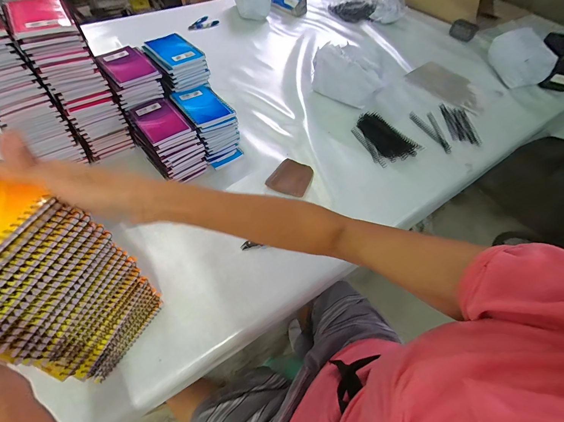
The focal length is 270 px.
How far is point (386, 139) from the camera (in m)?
0.702
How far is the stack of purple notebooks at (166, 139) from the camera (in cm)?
60.2
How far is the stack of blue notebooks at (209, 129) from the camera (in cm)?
64.5
